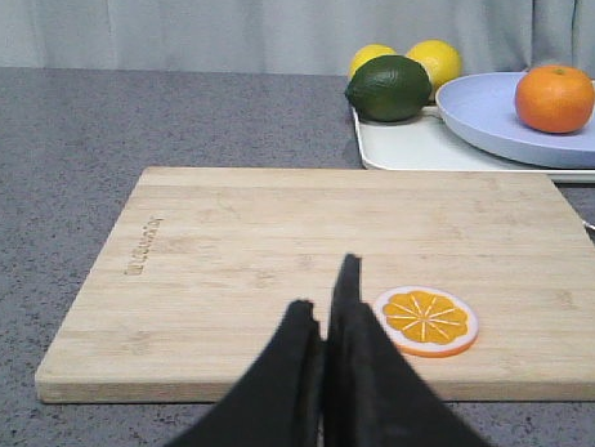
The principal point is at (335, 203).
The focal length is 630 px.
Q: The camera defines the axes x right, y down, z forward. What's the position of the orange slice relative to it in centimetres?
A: (4.9, 6.4, 34.3)
